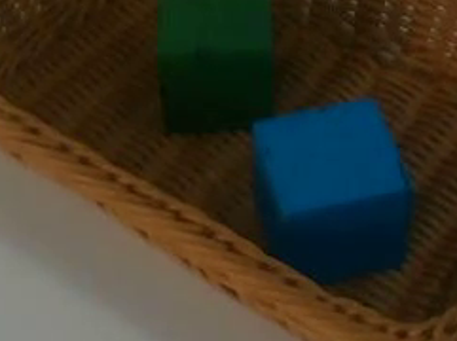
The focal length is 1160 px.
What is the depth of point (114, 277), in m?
0.48
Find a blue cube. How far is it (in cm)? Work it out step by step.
Location: (332, 182)
Opposite edges: (316, 110), (351, 277)
Apparent size = sqrt((351 - 316)^2 + (277 - 110)^2) = 171 px
True size: about 6.7 cm
Distance = focal length * true size / apparent size = 1160 * 6.7 / 171 = 45.5 cm
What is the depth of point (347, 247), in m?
0.44
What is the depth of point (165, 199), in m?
0.43
